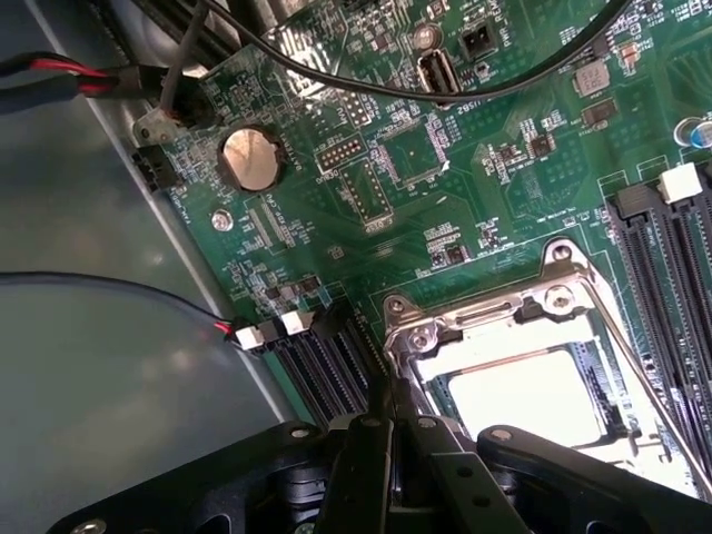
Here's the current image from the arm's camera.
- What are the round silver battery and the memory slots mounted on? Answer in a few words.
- A green circuit board
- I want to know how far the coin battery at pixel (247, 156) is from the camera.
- 14.3 centimetres
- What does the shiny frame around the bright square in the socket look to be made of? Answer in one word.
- Metal
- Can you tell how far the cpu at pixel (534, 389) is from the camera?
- 14.6 centimetres
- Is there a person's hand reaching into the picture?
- No, no hand is visible.
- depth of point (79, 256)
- 12.8 centimetres
